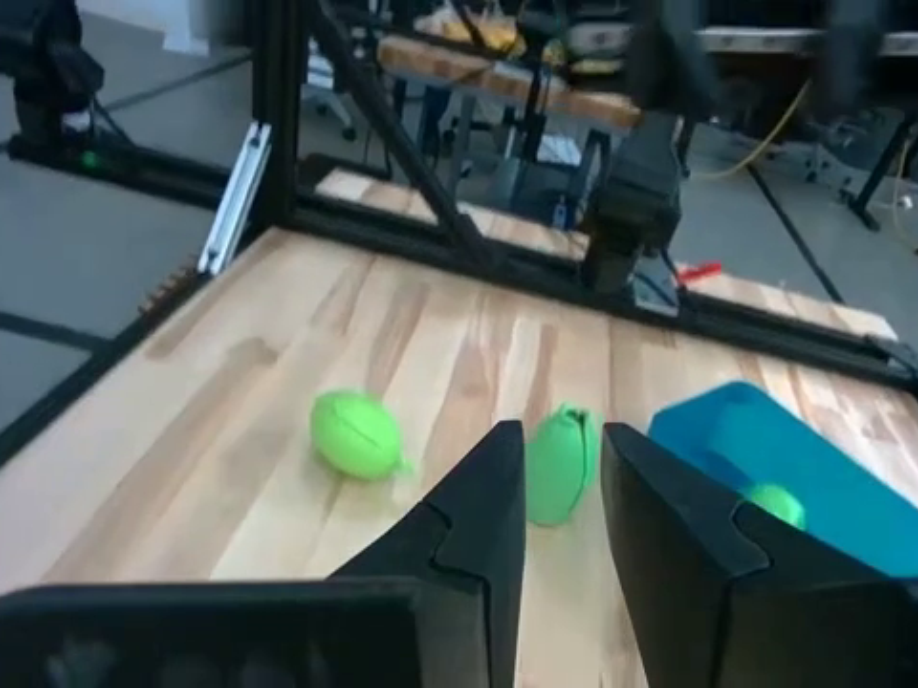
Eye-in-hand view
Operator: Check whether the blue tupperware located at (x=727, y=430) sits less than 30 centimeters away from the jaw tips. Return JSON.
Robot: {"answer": false}
